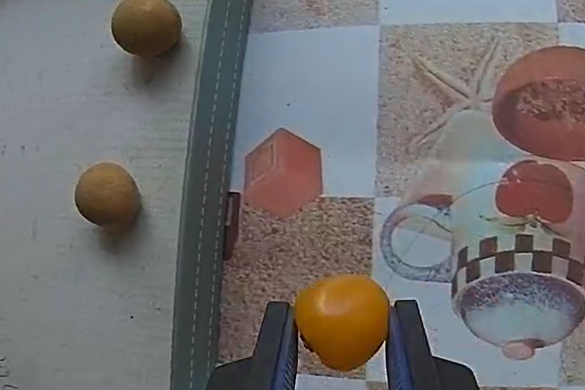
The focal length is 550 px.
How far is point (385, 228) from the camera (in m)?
0.187
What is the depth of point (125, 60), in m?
0.220
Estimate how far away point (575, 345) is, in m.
0.166
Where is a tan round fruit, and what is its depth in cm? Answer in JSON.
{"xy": [145, 21], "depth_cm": 19.6}
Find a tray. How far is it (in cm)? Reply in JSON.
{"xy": [85, 335], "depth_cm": 20.5}
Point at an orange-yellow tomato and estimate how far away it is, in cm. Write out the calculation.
Location: (343, 311)
Opposite edges: (310, 349), (377, 285)
Apparent size = √((377 − 310)² + (349 − 285)²) = 93 px
Actual size ≈ 2.0 cm
Depth = focal length × actual size / apparent size = 550 × 2.0 / 93 = 11.8 cm
